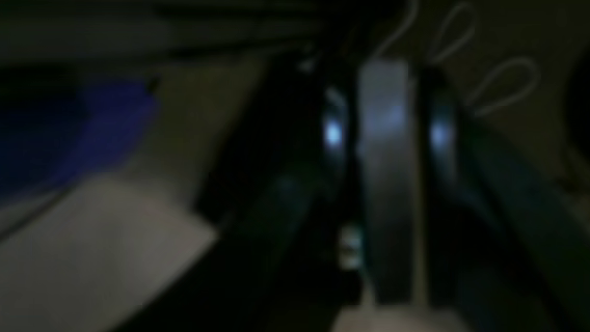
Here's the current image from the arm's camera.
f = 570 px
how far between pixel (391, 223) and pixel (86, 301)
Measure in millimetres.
1125 millimetres or so.

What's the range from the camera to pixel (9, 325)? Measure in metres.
I'd say 1.185 metres.

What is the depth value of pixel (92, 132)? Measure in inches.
10.6 inches or so.

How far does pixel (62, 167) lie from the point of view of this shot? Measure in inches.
It's about 10.4 inches away.

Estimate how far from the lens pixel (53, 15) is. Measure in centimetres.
The camera is 21.6 centimetres from pixel (53, 15).

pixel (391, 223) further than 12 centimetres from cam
nope

